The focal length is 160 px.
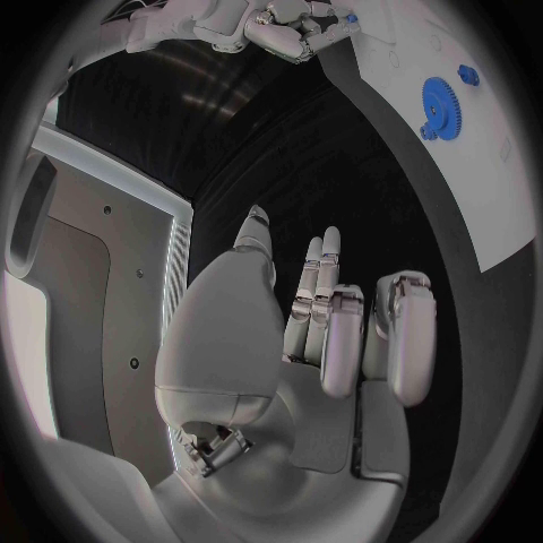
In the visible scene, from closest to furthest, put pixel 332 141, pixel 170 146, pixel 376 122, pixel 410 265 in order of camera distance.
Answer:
pixel 376 122 → pixel 410 265 → pixel 332 141 → pixel 170 146

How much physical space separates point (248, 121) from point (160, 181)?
1.036 metres

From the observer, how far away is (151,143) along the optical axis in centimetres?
88.3

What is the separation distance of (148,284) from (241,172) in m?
1.069

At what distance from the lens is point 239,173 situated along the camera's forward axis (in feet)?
3.383

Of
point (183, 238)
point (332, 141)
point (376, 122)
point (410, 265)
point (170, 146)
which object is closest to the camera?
point (376, 122)

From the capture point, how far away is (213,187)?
1253 mm

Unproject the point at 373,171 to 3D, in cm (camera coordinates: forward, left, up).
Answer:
(49.2, -41.0, 32.9)

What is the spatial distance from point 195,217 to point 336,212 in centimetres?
136.5

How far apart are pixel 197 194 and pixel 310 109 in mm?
1244

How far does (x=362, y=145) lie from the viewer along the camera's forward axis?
525 millimetres

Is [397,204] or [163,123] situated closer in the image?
[397,204]

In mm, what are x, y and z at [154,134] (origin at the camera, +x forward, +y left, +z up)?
(833, 978, 910)

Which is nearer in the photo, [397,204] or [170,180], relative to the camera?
[397,204]

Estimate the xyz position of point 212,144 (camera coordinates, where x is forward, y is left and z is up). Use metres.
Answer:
(1.022, 0.497, 0.832)

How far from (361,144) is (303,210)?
37.8 centimetres

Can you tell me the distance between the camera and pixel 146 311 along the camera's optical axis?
0.999m

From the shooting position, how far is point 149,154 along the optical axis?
3.149ft

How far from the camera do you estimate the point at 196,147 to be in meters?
1.020

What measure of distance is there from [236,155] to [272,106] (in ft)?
1.390

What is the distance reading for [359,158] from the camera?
532 mm

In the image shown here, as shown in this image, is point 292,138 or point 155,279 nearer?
point 292,138

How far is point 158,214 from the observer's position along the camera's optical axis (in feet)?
3.958
